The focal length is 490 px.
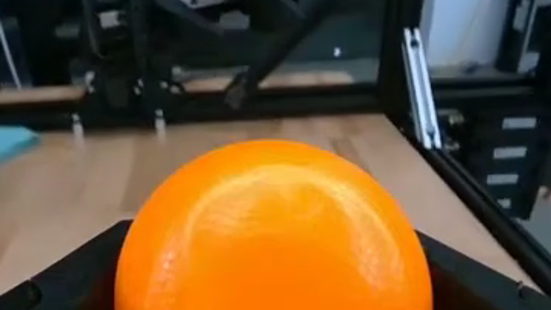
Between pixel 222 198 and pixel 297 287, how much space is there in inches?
0.63

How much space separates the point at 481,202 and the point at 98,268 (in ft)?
1.54

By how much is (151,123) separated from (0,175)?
7.78 inches

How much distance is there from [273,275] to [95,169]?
1.686 ft

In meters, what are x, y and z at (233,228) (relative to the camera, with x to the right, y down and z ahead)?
(-0.006, 0.010, 0.067)

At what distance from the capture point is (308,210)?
69mm

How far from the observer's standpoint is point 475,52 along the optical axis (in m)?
3.34

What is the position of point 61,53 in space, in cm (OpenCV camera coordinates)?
(-41.3, -19.5, 90.8)

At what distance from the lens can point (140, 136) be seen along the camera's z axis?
2.023 ft

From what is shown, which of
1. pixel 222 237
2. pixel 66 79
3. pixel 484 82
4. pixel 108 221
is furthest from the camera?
pixel 66 79

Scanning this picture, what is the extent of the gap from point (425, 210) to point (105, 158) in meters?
0.35

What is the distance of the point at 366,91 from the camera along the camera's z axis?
0.70 m

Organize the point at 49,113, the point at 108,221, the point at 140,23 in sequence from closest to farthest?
the point at 140,23 < the point at 108,221 < the point at 49,113

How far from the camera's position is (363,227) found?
0.07 meters

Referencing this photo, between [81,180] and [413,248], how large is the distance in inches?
19.56

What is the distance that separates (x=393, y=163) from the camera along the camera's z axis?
0.56m

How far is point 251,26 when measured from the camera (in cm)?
40.7

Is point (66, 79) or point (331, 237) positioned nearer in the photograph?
point (331, 237)

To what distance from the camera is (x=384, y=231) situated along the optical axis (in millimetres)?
72

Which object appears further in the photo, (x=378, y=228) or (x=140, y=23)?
(x=140, y=23)

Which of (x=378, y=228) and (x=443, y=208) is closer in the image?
(x=378, y=228)

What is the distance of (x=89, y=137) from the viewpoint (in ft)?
2.00

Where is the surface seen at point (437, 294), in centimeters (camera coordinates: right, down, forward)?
(2.6, 2.3, 8.4)
